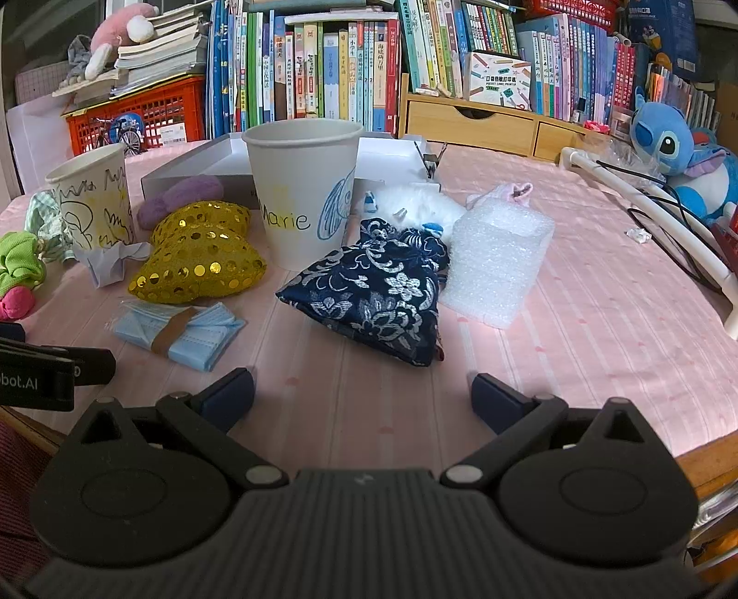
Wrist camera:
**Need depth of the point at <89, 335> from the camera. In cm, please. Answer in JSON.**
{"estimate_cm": 16.3}

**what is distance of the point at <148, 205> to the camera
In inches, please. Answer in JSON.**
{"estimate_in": 9.0}

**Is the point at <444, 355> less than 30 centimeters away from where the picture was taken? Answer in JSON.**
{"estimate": true}

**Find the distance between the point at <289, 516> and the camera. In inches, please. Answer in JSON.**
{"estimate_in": 1.8}

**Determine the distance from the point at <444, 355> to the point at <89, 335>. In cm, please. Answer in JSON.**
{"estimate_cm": 21.4}

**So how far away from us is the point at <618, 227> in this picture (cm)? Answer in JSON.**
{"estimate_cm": 32.2}

